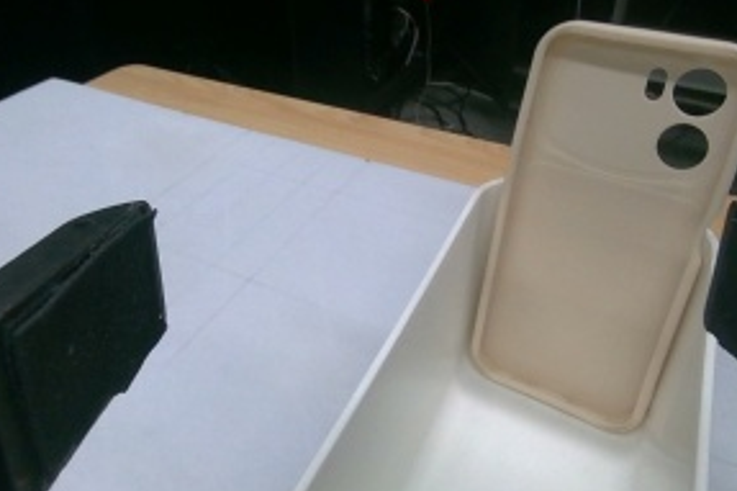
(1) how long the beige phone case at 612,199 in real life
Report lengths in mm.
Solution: About 169 millimeters
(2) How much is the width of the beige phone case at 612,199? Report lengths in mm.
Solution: About 83 millimeters
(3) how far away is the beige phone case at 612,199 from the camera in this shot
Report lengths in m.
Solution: About 0.23 meters
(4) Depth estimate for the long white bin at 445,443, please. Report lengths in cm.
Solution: About 25 centimeters
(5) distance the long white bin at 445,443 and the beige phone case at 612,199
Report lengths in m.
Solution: About 0.13 meters
